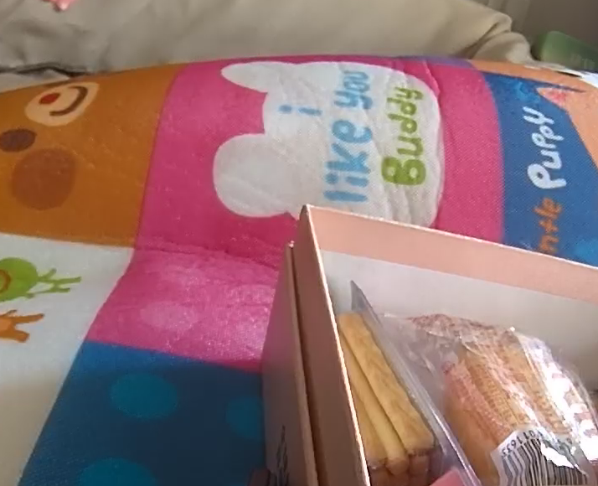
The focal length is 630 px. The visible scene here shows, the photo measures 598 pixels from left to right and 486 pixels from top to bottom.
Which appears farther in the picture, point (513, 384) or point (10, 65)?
point (10, 65)

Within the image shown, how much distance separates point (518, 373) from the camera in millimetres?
202

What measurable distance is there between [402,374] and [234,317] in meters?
0.10

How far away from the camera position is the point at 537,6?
3.705ft

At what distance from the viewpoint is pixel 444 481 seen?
0.474 ft

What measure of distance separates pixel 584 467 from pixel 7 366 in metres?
0.20

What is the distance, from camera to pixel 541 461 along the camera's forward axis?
0.16 meters

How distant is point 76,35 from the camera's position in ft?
3.05

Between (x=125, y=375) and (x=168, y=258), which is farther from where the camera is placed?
(x=168, y=258)

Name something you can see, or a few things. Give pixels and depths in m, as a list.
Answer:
- pink box [336, 451]: 0.109 m
- bagged bun [524, 421]: 0.177 m

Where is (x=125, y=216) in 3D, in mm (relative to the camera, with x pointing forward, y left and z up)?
(322, 91, 15)

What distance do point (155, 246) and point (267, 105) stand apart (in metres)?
0.10

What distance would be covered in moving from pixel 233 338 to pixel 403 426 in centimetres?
10.2

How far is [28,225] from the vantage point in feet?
1.01

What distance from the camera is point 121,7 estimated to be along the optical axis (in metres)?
0.92

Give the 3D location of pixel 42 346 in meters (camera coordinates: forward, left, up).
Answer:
(0.220, 0.097, -0.037)

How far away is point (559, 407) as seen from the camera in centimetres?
19.0

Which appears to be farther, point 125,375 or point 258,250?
point 258,250
